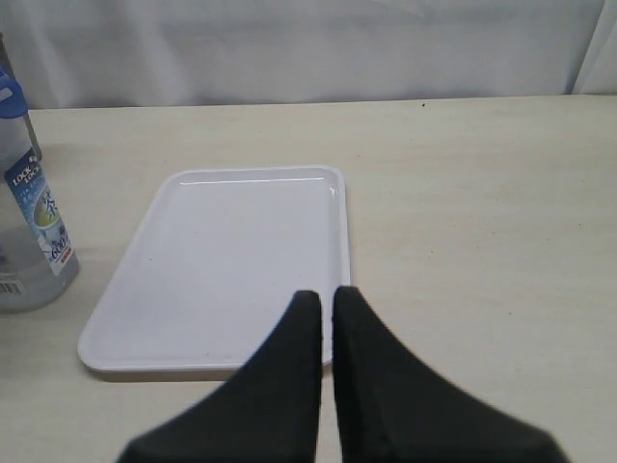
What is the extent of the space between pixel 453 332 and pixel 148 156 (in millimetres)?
405

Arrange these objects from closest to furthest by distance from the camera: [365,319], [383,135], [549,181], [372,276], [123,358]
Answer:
[365,319], [123,358], [372,276], [549,181], [383,135]

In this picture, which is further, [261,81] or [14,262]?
[261,81]

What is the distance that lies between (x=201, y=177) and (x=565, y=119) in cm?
46.6

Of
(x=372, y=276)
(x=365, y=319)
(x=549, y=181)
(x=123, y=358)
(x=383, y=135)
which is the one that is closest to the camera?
(x=365, y=319)

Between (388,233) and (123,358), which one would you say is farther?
(388,233)

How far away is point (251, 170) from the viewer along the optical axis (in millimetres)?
520

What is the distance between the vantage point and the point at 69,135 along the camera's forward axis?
2.066 feet

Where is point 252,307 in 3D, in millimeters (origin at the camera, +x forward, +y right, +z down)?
(368, -43, 75)

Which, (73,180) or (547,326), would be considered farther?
(73,180)

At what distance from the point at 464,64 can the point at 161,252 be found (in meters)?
0.484

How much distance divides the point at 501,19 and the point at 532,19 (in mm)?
40

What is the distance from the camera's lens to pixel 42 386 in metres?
0.319

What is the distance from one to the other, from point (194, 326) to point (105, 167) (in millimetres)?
287

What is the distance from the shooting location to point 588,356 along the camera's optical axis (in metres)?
0.323

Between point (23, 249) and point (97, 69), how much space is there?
1.308ft

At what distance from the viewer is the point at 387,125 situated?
2.044ft

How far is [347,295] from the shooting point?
0.110 metres

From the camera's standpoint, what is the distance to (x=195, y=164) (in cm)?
55.5

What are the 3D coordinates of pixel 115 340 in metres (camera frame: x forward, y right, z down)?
(0.346, -0.139, 0.094)

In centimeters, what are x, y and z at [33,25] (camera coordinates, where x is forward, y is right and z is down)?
(64.0, -36.6, -24.7)

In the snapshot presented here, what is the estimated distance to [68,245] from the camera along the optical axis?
40.0 centimetres

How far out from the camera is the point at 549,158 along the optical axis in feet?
1.761
